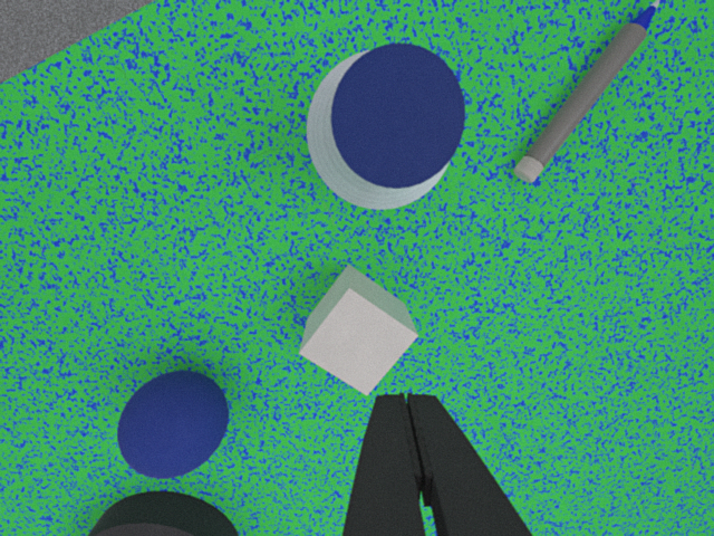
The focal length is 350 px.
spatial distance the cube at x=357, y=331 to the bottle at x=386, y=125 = 115 mm.
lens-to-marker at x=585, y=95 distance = 177 mm.
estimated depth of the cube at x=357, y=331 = 175 mm.
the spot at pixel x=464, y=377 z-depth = 234 mm.
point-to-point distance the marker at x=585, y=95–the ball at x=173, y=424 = 266 mm.
